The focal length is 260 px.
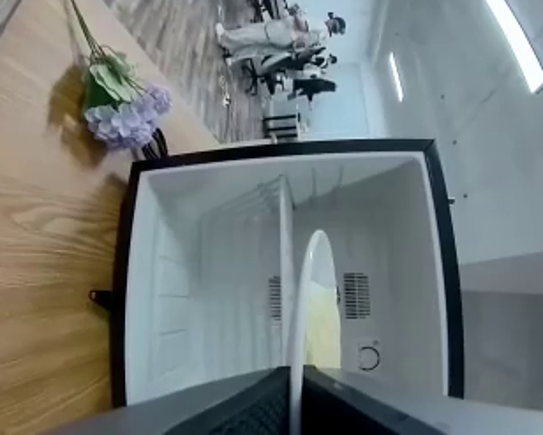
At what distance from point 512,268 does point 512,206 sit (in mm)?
2363

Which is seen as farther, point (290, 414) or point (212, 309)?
point (212, 309)

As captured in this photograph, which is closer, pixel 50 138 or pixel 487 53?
pixel 50 138

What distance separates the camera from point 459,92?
357.4 centimetres

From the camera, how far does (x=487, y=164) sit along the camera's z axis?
3125mm

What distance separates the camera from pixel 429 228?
296 millimetres

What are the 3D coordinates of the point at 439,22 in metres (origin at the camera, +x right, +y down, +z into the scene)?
(2.862, -3.527, 3.635)

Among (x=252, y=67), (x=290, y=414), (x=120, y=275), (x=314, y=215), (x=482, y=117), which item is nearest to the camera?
(x=290, y=414)

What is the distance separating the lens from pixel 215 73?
2932 millimetres

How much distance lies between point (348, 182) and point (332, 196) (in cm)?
5.5

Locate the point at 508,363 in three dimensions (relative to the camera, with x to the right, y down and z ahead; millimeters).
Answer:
(3029, 1828, 2354)

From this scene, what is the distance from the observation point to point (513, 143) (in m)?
2.545

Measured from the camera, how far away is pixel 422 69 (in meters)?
4.578

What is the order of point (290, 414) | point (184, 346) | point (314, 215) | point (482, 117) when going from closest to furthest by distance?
point (290, 414), point (184, 346), point (314, 215), point (482, 117)

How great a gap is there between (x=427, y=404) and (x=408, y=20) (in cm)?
691.3

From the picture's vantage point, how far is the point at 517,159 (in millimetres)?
2518

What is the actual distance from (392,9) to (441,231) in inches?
255.62

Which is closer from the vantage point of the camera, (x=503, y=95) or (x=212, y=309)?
(x=212, y=309)

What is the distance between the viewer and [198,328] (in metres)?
0.479

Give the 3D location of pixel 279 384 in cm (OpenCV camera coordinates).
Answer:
(0.2, 6.4, 8.9)

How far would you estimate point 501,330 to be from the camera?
2603 mm

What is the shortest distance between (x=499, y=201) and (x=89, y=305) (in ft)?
13.939

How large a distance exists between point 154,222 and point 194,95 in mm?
2347
